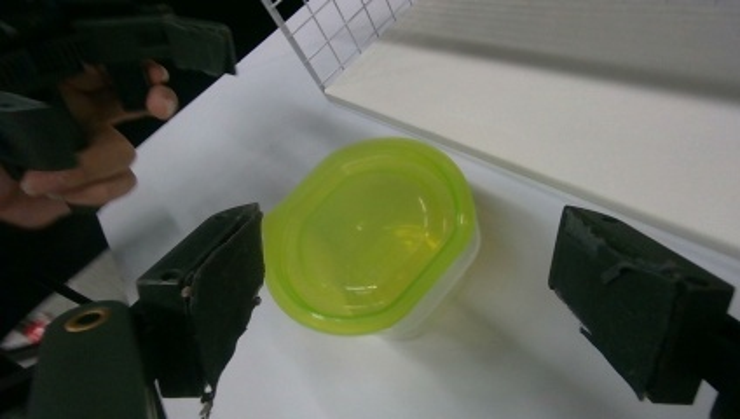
As seen in the photo, which lies farther from the camera: point 191,142 or point 34,32? Return JSON. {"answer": "point 191,142"}
I'm trying to figure out if point 367,177 or point 259,367 is closer to the camera. Which? Return JSON. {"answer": "point 367,177"}
In this picture, how far from the camera is point 306,77 (m)? Return JSON. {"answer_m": 0.408}
what is distance of point 482,124 to the camera
[m] Return JSON. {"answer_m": 0.248}
